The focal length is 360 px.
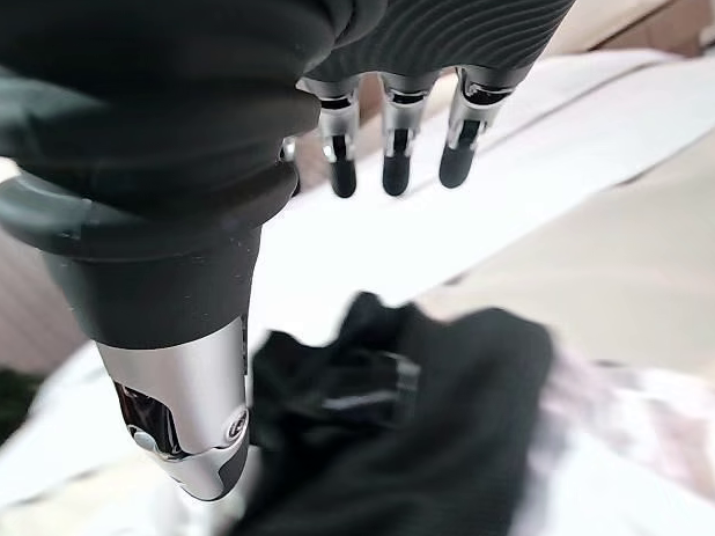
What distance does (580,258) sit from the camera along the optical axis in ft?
0.936

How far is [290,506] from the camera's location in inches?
5.90

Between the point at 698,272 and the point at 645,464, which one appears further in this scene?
the point at 698,272

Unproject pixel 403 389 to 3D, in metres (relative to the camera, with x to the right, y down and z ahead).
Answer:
(0.021, 0.056, 0.166)

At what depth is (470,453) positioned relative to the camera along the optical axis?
5.63 inches

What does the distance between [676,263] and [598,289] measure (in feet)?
0.163

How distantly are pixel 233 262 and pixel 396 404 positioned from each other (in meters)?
0.123

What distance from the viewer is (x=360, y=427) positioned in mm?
162

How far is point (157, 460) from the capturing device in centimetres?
7.9

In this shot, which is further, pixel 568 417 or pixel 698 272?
pixel 698 272

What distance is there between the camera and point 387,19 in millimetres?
78

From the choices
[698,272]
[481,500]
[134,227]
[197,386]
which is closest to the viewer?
[134,227]

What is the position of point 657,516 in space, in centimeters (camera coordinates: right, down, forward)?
(11.4, 9.5, 13.8)

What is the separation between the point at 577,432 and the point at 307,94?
18.1 cm

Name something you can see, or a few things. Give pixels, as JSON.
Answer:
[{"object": "black garment", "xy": [428, 428]}]

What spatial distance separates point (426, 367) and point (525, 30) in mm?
134

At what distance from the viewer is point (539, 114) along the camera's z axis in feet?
1.910

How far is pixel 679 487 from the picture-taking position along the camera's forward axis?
14.5cm
